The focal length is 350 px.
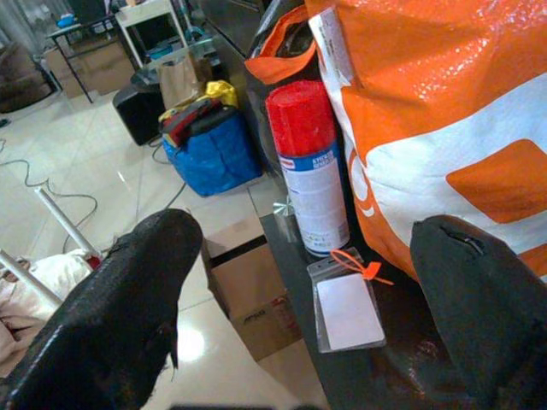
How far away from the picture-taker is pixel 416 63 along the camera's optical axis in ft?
0.680

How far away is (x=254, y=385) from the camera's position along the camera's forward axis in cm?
86.0

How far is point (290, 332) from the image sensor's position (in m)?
0.840

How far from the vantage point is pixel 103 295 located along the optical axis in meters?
0.061

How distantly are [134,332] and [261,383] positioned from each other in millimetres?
899

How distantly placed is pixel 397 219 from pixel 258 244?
659mm

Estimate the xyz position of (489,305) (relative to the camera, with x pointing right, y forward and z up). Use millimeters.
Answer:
(42, 67, -20)

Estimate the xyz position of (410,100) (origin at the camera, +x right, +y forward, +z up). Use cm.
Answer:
(8.6, 21.7, 6.7)

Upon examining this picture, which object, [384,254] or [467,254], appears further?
[384,254]

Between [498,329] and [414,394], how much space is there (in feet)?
0.932

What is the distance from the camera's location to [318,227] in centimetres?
39.1

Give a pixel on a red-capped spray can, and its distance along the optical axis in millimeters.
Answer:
(309, 166), 336 millimeters

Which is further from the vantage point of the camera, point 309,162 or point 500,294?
point 309,162

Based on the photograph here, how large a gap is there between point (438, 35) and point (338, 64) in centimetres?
6.7

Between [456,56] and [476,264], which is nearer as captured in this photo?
[476,264]

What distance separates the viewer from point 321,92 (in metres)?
0.300

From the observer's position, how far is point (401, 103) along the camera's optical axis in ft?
0.735

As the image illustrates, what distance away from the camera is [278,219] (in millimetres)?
500
